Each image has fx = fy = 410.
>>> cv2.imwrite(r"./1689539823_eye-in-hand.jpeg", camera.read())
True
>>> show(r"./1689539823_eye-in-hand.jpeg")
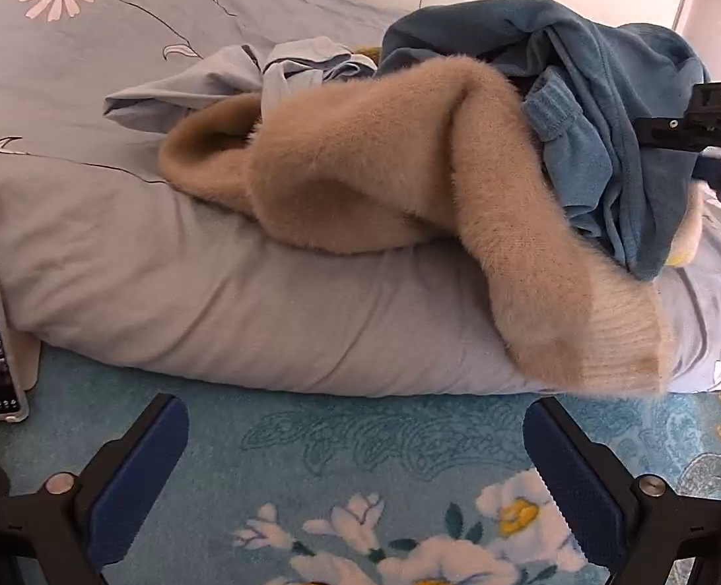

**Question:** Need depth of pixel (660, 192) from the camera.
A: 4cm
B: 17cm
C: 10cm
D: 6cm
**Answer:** B

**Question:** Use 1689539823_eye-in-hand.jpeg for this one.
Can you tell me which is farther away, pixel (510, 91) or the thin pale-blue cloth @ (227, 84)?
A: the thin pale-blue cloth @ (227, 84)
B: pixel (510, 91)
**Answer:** A

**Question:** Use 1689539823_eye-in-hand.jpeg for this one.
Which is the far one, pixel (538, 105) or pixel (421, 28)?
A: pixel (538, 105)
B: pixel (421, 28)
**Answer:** B

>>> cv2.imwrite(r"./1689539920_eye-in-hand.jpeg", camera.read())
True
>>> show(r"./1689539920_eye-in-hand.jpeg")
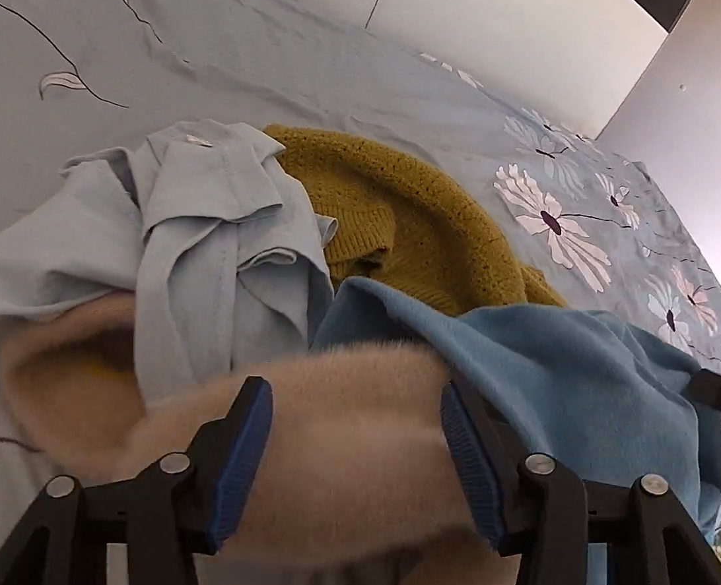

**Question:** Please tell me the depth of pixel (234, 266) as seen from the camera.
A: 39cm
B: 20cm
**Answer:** B

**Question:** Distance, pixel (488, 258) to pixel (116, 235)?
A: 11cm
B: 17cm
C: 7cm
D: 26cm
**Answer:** D

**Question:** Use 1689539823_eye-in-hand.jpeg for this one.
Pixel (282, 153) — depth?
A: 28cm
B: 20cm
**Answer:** B

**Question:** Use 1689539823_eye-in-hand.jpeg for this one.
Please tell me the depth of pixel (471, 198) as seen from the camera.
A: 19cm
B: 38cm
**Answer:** A

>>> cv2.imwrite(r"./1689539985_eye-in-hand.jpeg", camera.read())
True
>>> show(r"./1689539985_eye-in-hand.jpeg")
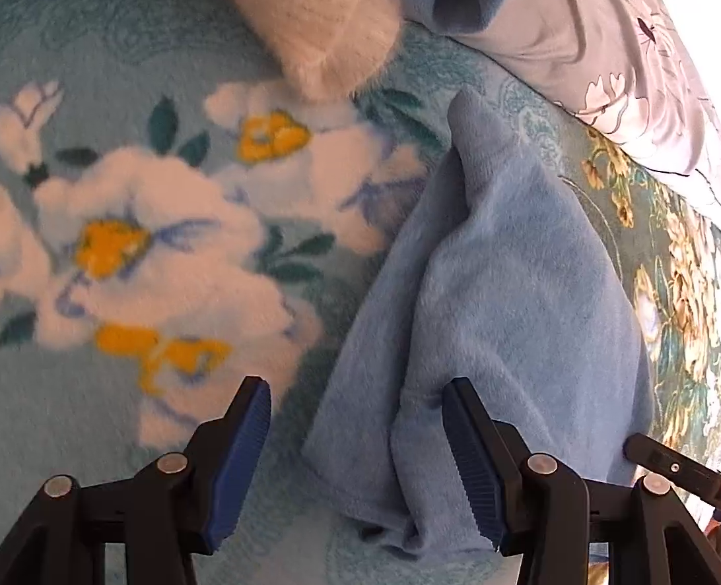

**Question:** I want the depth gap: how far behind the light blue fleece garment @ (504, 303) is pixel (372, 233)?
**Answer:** 3cm

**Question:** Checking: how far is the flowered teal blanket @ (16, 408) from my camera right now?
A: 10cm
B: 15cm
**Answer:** A

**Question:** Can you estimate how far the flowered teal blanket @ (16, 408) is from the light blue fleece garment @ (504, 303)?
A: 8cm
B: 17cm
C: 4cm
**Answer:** B

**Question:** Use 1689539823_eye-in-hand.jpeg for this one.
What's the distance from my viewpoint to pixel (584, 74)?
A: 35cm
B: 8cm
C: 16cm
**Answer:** C

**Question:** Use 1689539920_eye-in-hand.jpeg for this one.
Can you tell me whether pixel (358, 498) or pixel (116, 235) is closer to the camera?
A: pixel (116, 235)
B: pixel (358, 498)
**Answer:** B

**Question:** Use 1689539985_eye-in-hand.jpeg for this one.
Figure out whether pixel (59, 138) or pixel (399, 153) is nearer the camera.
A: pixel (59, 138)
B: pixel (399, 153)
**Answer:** A

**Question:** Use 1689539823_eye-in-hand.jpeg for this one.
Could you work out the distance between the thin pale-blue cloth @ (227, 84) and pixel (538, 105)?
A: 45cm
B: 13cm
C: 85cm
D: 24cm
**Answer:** D

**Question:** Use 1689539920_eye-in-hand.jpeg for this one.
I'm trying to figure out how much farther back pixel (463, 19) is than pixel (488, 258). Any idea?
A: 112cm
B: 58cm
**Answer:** B

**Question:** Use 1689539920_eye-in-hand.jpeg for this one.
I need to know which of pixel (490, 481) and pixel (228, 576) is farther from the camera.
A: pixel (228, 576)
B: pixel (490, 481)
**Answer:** A

